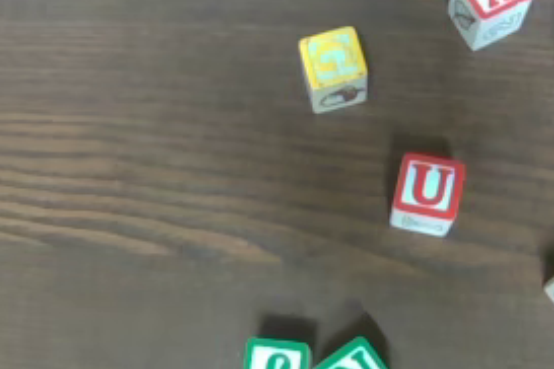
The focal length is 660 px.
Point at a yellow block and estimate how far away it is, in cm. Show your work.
Location: (331, 49)
Edges: (306, 65), (360, 50)
Size in the image = sqrt((360 - 306)^2 + (65 - 50)^2) = 56 px
True size ≈ 2.9 cm
Distance = focal length * true size / size in the image = 660 * 2.9 / 56 = 34.2 cm
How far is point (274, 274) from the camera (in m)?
0.355
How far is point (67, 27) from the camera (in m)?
0.406
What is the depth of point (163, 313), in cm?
35.9
